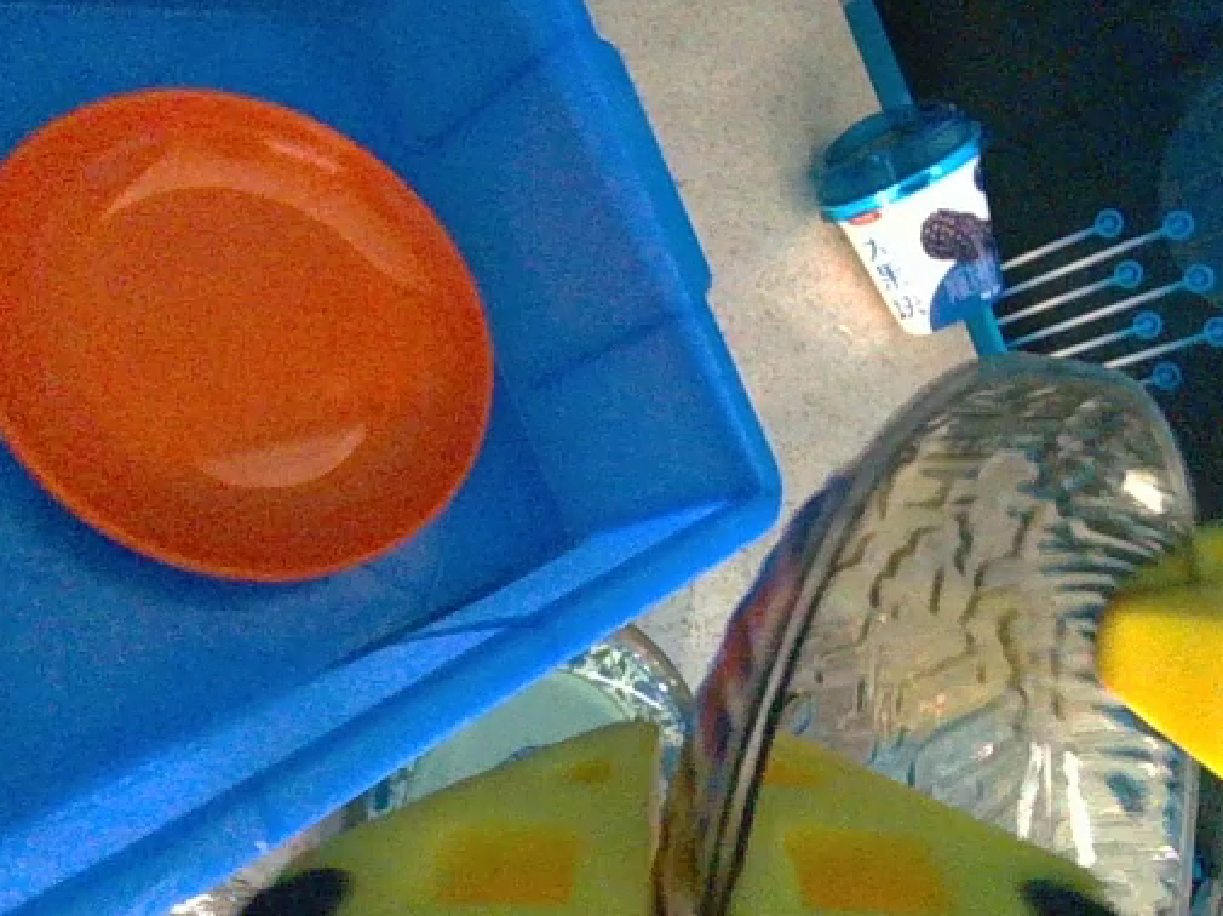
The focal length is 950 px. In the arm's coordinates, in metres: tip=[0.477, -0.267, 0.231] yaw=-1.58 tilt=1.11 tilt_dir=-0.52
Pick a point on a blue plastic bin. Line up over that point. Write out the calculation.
Blue plastic bin: at (117, 723)
Spot straight below the gripper: (234, 806)
Error right in the image ≈ -0.001 m
Error up in the image ≈ 0.022 m
Image right, in the arm's axes = (cos(yaw), sin(yaw)) = (cos(-1.58), sin(-1.58)) = (-0.009, -1.000)
Image up, in the arm's axes = (-sin(yaw), cos(yaw)) = (1.000, -0.009)
Move = error right * image right + error up * image up = -0.001 * (-0.009, -1.000) + 0.022 * (1.000, -0.009) = (0.022, 0.001) m
Target = tip + move = (0.477, -0.267) + (0.022, 0.001) = (0.499, -0.266) m
Length of the move = sqrt(0.022^2 + 0.001^2) = 0.022 m
Lined up before moving (within 0.02 m)? 0.022 >= 0.02, so no
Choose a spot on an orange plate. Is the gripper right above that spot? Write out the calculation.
Orange plate: at (224, 335)
Spot straight below the gripper: (234, 806)
Error right in the image ≈ 0.000 m
Error up in the image ≈ 0.133 m
Image right, in the arm's axes = (cos(yaw), sin(yaw)) = (cos(-1.58), sin(-1.58)) = (-0.009, -1.000)
Image up, in the arm's axes = (-sin(yaw), cos(yaw)) = (1.000, -0.009)
Move = error right * image right + error up * image up = 0.000 * (-0.009, -1.000) + 0.133 * (1.000, -0.009) = (0.133, -0.001) m
Target = tip + move = (0.477, -0.267) + (0.133, -0.001) = (0.610, -0.268) m
Length of the move = sqrt(0.133^2 + (-0.001)^2) = 0.133 m
Lined up (within 0.02 m)? 0.133 >= 0.02, so no
